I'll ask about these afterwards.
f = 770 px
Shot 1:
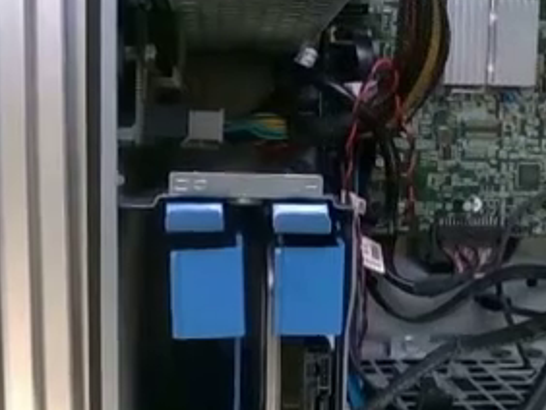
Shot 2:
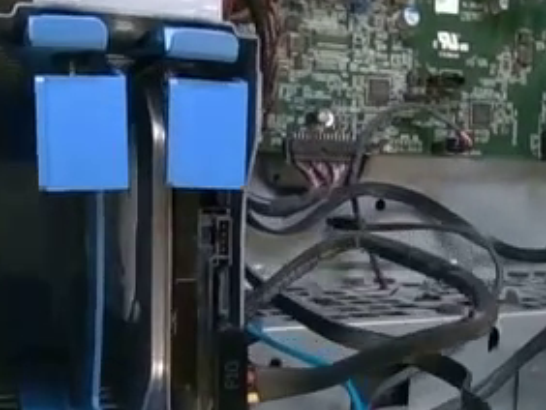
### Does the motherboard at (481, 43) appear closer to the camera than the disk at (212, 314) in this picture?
No

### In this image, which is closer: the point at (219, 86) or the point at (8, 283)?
point at (219, 86)

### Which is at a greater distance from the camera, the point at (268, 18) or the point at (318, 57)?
point at (318, 57)

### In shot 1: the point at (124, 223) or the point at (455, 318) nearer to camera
point at (124, 223)

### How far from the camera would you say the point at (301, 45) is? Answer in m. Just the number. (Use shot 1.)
0.316

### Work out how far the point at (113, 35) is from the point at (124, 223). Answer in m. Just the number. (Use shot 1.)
0.052

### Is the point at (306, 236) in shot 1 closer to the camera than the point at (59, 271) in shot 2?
Yes

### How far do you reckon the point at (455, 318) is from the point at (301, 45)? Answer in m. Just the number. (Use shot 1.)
0.157

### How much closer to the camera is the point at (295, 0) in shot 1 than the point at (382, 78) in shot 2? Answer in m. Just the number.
0.133

